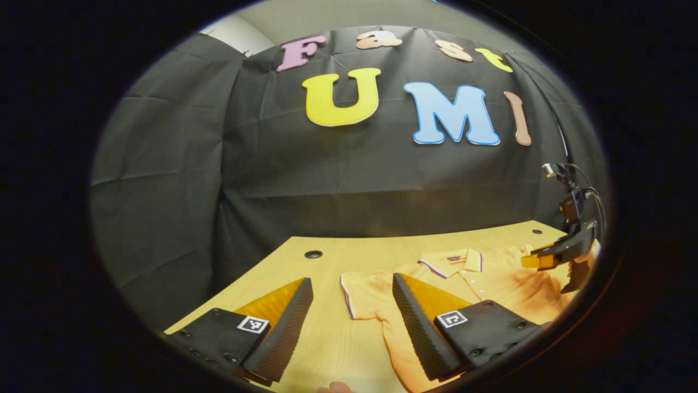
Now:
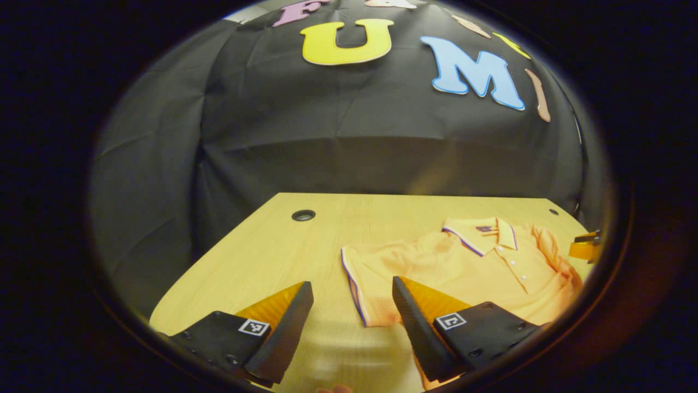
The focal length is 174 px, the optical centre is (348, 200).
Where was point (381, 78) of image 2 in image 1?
[372, 136]
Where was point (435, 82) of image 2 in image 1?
[415, 135]
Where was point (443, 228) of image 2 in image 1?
[418, 260]
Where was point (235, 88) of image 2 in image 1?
[252, 143]
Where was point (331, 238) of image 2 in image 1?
[333, 271]
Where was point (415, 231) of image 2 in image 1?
[395, 264]
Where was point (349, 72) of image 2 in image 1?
[345, 135]
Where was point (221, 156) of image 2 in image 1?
[242, 202]
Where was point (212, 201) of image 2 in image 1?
[232, 238]
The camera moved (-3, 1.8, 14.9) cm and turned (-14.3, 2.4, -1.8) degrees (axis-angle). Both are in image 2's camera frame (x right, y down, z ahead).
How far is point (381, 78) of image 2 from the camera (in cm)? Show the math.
In image 1: (372, 136)
Lens distortion: too large to triangulate
Depth ~ 43.0 cm
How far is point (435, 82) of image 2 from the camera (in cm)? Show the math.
In image 1: (415, 135)
Lens distortion: too large to triangulate
Depth ~ 39.7 cm
